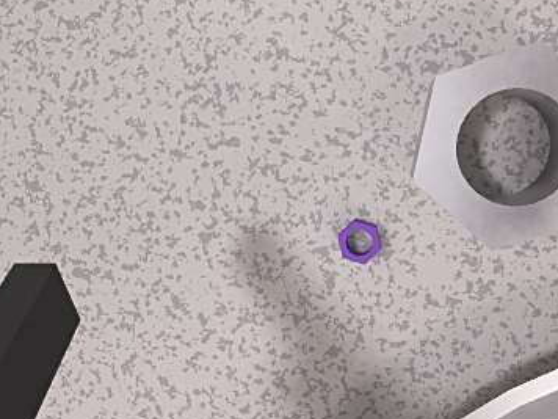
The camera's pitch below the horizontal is 76 deg.
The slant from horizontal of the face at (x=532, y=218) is 0 deg.
